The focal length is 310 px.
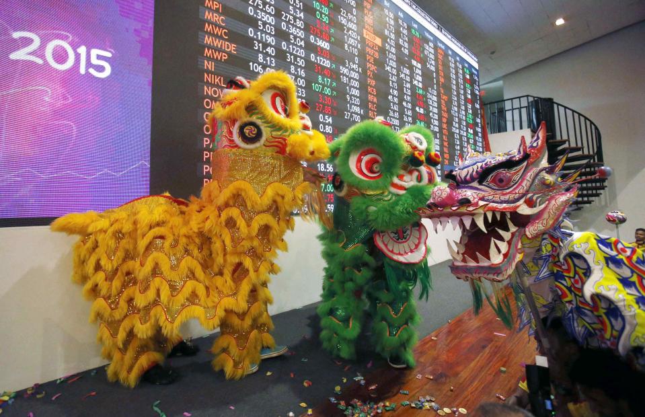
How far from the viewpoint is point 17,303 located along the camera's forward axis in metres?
1.30

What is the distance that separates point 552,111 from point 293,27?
5583 mm

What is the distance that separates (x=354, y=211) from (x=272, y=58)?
5.18ft

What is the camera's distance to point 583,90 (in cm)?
626

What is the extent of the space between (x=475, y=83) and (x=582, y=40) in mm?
2694

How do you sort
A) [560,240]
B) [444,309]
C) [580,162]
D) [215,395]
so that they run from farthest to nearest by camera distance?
[580,162]
[444,309]
[215,395]
[560,240]

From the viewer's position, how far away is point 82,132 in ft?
5.13

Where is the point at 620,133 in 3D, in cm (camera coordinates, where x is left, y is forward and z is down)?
(-566, 590, -142)

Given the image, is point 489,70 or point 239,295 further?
point 489,70

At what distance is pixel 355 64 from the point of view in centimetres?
308

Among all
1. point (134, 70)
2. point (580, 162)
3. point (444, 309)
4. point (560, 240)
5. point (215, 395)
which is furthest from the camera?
point (580, 162)

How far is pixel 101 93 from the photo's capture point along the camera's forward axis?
1632 millimetres

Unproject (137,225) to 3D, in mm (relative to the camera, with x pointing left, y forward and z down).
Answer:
(731, 1228, 68)

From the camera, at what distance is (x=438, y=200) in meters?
1.00

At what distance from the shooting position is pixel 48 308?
1.37 meters

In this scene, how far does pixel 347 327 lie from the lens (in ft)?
4.95

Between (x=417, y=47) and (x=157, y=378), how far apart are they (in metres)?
4.38

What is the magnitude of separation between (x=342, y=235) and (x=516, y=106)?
299 inches

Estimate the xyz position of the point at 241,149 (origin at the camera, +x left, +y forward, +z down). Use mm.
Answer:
(342, 1316, -250)

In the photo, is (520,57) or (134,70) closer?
(134,70)

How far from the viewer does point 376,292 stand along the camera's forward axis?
60.9 inches

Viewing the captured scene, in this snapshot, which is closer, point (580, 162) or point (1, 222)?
point (1, 222)

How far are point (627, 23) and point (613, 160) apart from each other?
2.44m
